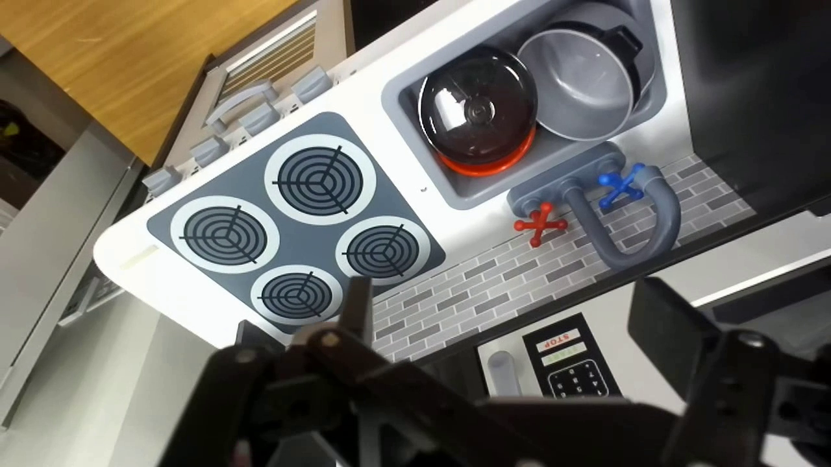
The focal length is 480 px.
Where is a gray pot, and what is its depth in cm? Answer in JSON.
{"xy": [604, 44], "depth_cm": 42.0}
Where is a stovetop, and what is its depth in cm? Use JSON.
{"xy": [301, 221], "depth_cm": 54.5}
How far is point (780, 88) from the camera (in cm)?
35.7
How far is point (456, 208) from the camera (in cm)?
56.0
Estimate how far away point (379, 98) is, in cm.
45.9
